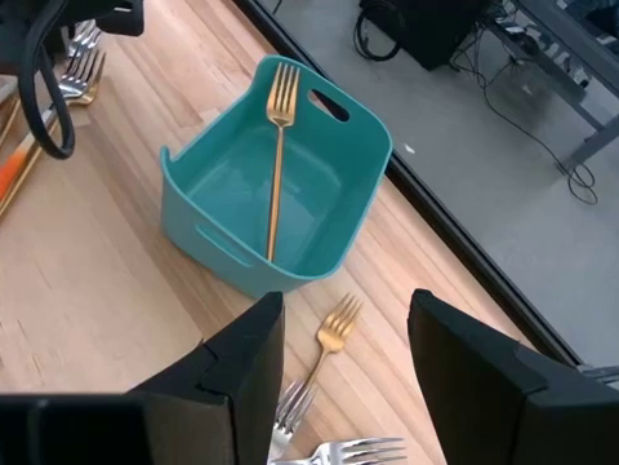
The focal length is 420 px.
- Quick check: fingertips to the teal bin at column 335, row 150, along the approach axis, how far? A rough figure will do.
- About 34 cm.
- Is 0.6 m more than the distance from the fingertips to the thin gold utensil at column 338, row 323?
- Yes.
